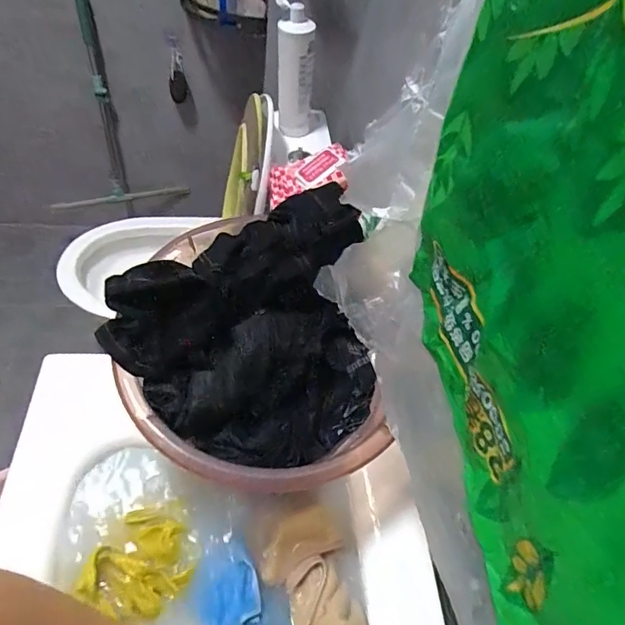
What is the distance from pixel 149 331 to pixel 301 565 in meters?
0.30

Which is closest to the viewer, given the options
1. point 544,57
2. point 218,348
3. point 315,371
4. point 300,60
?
point 544,57

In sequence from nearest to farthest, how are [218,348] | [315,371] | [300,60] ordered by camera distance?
[218,348], [315,371], [300,60]

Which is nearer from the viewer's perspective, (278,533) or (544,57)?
(544,57)

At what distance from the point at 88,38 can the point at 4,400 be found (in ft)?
3.58

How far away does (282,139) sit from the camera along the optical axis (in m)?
1.04

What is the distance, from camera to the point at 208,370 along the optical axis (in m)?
0.47

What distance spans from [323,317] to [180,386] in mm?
186

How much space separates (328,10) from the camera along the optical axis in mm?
856

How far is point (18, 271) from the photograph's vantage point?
1.55m

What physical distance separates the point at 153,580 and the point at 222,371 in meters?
0.22

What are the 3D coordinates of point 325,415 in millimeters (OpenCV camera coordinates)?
(15, 123, 546)

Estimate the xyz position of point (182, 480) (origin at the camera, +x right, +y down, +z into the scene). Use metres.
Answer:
(-0.148, 0.192, 0.528)

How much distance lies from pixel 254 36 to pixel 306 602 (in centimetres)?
122.0

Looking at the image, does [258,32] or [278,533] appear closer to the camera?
[278,533]

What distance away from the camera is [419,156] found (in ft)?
0.98

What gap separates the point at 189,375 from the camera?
462 mm

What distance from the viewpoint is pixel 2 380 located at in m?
1.40

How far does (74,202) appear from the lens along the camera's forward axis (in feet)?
5.15

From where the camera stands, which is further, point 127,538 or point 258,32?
point 258,32

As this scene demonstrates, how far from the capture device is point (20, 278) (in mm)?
1542

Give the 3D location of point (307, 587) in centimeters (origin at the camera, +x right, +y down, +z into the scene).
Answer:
(-0.5, 28.9, 48.6)

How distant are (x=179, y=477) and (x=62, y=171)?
4.461ft
